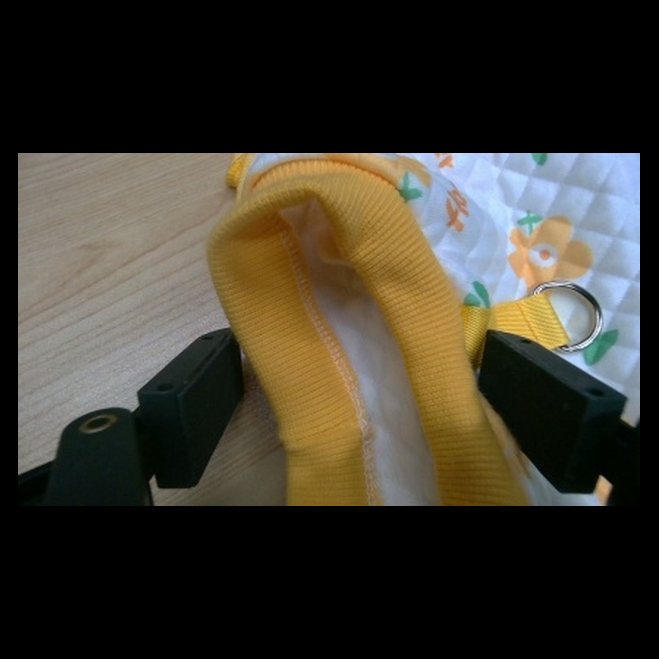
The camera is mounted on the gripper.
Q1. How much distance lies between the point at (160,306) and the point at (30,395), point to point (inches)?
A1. Approx. 1.7 inches.

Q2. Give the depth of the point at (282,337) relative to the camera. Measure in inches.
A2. Approx. 3.2 inches.

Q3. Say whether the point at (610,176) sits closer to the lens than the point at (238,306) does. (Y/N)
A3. N.

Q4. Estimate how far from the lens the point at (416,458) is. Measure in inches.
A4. Approx. 3.3 inches.

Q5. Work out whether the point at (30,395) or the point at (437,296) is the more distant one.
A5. The point at (30,395).

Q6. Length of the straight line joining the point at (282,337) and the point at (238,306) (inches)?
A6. Approx. 0.5 inches.

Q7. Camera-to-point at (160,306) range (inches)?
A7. Approx. 4.3 inches.

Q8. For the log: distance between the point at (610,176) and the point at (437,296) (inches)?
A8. Approx. 3.6 inches.

